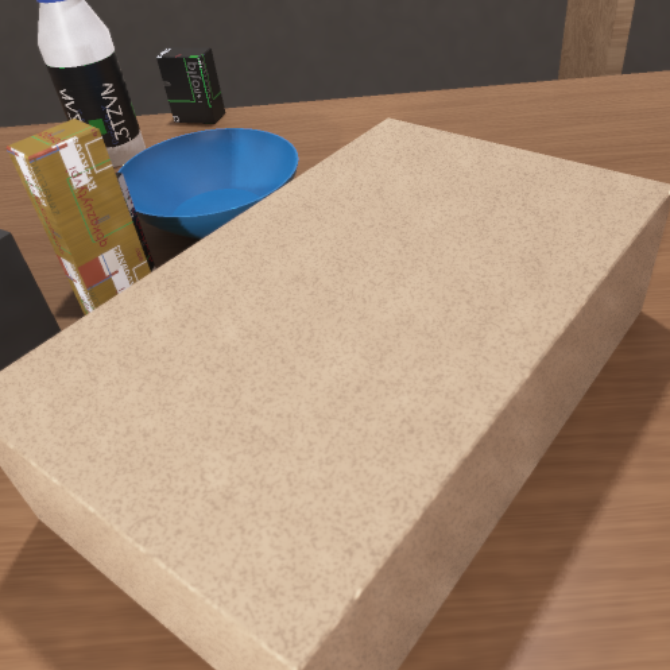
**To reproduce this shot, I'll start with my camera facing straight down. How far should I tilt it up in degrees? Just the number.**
49

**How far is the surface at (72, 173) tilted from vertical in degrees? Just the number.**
0

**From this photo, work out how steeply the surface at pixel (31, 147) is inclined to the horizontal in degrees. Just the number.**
1

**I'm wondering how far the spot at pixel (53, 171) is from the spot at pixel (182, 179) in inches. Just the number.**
7.0

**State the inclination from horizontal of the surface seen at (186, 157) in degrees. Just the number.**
52

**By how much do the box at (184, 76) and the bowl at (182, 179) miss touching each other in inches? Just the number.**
3.7

